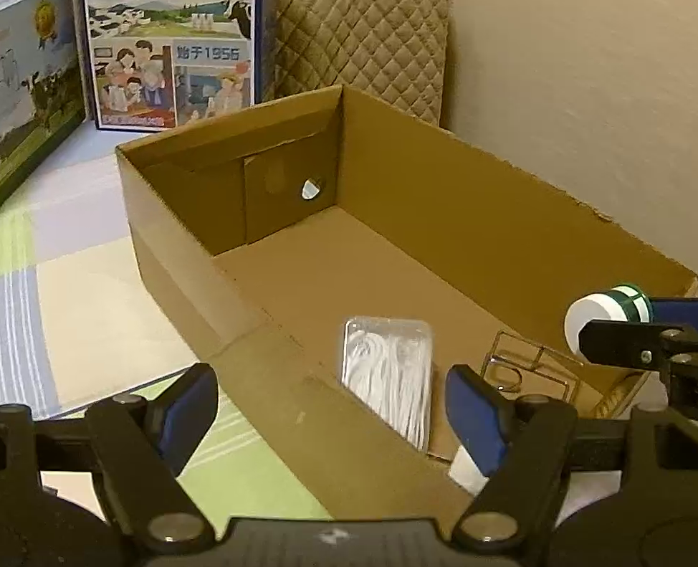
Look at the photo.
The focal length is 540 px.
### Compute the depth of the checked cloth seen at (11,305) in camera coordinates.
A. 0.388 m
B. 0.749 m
A

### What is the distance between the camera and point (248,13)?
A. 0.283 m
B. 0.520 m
B

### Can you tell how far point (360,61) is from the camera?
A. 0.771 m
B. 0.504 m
A

